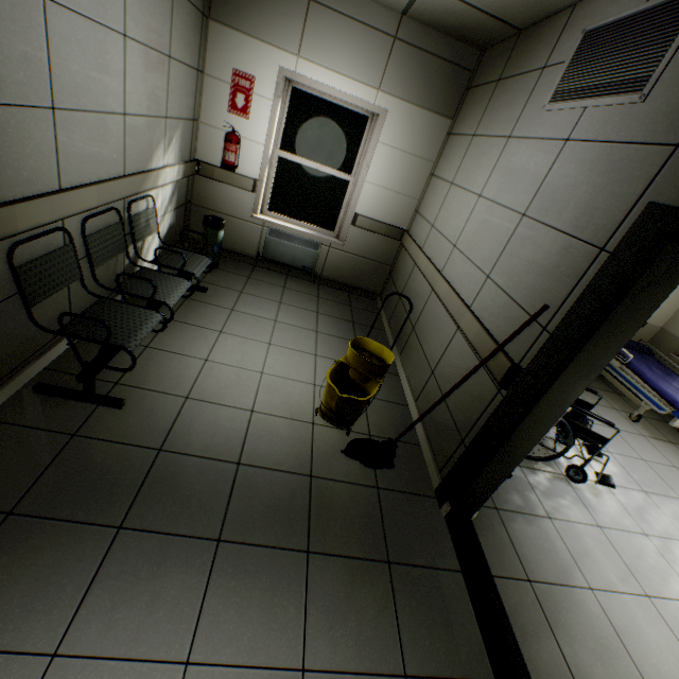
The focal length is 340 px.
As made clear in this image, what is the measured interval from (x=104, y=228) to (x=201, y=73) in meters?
2.51

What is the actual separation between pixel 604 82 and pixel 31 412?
400cm

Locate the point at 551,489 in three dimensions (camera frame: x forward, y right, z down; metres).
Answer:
(3.04, 1.90, 1.35)

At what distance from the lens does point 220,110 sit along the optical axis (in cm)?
413

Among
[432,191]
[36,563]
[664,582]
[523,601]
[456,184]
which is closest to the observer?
[36,563]

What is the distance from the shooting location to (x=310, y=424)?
277cm

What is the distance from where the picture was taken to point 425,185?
15.3 feet

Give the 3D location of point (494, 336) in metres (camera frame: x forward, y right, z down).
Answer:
(2.40, 1.10, -0.02)

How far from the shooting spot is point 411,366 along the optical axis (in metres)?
3.64

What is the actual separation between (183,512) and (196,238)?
4051 mm

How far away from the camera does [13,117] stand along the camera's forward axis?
5.59 ft

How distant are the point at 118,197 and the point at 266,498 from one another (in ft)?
8.51

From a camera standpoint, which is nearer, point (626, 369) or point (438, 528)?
point (438, 528)

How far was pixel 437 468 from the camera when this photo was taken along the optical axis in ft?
8.78

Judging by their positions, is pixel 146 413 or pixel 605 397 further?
pixel 605 397

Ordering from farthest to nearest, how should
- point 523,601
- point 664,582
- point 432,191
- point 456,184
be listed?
point 432,191 → point 456,184 → point 664,582 → point 523,601

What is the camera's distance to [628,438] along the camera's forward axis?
4312mm

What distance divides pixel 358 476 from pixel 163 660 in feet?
4.67

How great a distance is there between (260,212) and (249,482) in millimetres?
3855

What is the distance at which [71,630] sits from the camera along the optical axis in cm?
139

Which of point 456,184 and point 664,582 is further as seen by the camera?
point 456,184

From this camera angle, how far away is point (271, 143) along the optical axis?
4.31 meters

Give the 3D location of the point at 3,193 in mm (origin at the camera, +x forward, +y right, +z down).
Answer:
(1762, -1742, -757)
